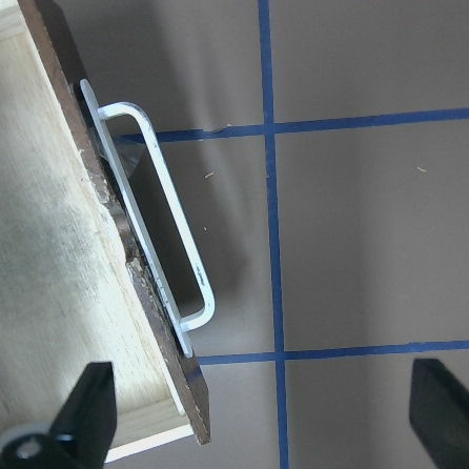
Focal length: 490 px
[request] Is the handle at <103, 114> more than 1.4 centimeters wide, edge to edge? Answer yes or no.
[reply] yes
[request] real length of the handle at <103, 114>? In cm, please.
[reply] around 16.0 centimeters
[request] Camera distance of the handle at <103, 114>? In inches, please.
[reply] 12.4 inches, roughly.
